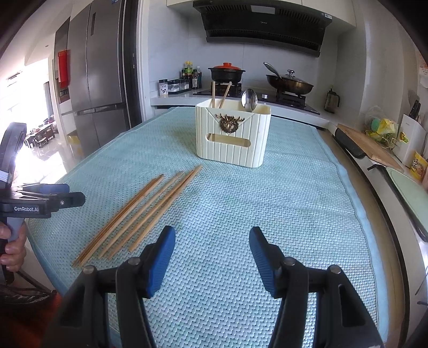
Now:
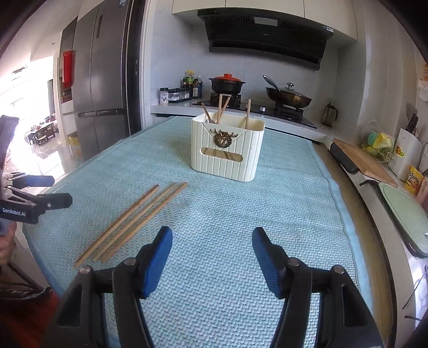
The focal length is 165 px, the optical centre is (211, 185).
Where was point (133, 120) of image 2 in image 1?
[133, 114]
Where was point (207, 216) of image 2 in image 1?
[217, 204]
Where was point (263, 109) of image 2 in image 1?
[265, 96]
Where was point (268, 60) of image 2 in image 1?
[267, 48]
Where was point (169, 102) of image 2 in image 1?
[169, 93]
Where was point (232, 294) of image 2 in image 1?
[249, 285]
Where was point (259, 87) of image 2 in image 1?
[259, 75]
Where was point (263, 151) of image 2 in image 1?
[269, 137]
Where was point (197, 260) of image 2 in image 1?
[210, 251]
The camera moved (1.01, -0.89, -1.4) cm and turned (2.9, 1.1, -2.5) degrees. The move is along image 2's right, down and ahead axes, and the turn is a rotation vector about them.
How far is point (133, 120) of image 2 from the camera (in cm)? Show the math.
In image 1: (133, 114)
Lens distortion: too large to triangulate
Estimated depth ≈ 90.9 cm
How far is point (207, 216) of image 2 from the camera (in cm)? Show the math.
In image 1: (217, 204)
Lens distortion: small
Without the rotation = (217, 204) rotated by (-2.9, -1.1, 2.5) degrees = (213, 213)
Disparity in x = 213 - 207 = 6 px, too small to triangulate
Estimated depth ≈ 28.3 cm
